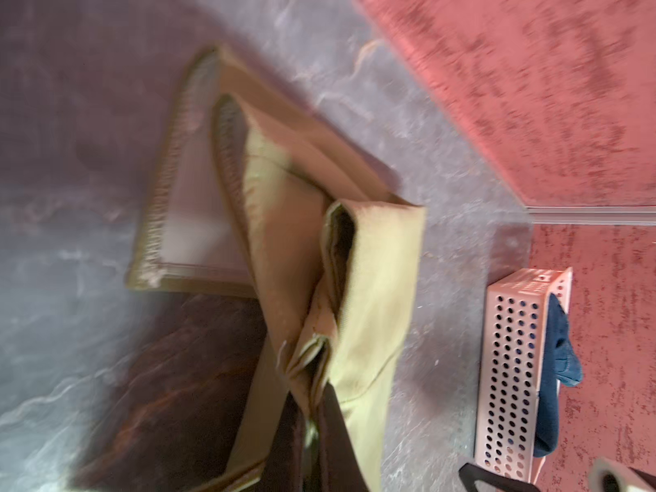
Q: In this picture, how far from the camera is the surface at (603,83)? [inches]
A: Roughly 11.4 in.
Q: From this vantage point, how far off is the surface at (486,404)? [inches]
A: Roughly 19.9 in.
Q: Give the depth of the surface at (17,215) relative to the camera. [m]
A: Roughly 0.095 m.
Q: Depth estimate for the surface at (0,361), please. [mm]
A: Roughly 95 mm.
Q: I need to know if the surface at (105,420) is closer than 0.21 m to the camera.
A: Yes.
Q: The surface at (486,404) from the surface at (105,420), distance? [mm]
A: Roughly 569 mm.
